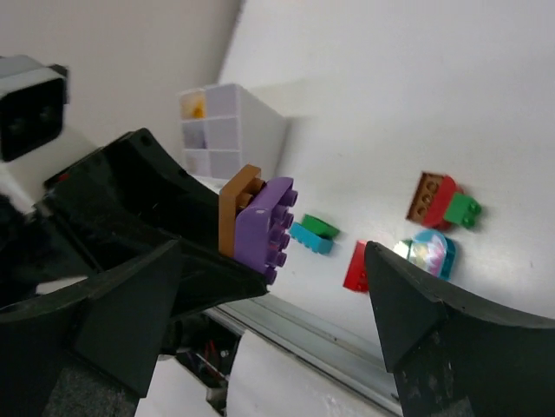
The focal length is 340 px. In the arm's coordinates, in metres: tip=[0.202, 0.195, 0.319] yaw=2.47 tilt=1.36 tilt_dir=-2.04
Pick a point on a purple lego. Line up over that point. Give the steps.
Purple lego: at (268, 228)
Spot straight below the gripper: (478, 309)
Error right in the image ≈ -0.014 m
Error up in the image ≈ 0.017 m
Image right, in the arm's axes = (cos(yaw), sin(yaw)) = (cos(2.47), sin(2.47)) = (-0.783, 0.622)
Image up, in the arm's axes = (-sin(yaw), cos(yaw)) = (-0.622, -0.783)
Move = error right × image right + error up × image up = -0.014 × (-0.783, 0.622) + 0.017 × (-0.622, -0.783) = (0.000, -0.022) m
New position = tip + move = (0.202, 0.195) + (0.000, -0.022) = (0.202, 0.173) m
Distance to move = √(0.000² + (-0.022)²) = 0.022 m
Already lined up (within 0.02 m)? 0.022 ≥ 0.02, so no
